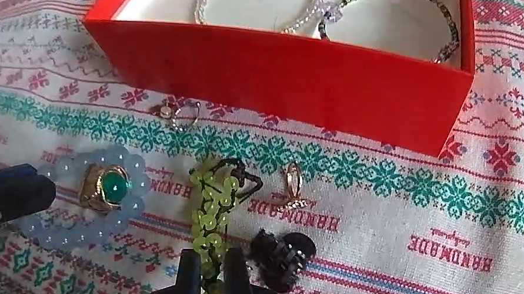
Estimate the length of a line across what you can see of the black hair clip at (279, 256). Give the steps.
Physical size ≈ 2.3 cm
Edge pixels: (253, 238), (301, 271)
Size in the image = √((301 − 253)² + (271 − 238)²) = 58 px
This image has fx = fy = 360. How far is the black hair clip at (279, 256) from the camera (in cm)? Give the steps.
Distance from the camera = focal length × physical size / size in the image = 360 × 2.3 / 58 = 14.3 cm
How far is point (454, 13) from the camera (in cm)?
12.1
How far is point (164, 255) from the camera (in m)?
0.16
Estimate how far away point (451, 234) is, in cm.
12.5
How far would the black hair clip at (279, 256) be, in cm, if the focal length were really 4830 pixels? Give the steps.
Distance from the camera = focal length × physical size / size in the image = 4830 × 2.3 / 58 = 191.5 cm
